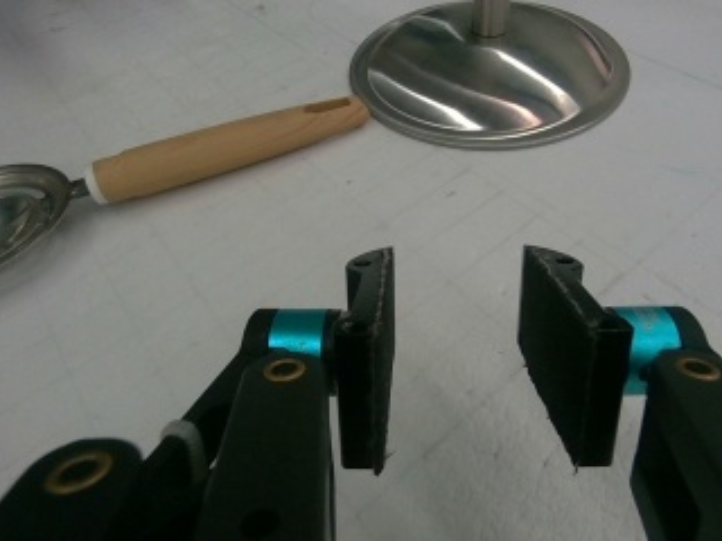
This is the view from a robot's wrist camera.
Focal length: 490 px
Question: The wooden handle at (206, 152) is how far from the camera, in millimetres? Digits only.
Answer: 207

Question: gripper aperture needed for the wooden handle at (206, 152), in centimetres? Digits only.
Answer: 2.0

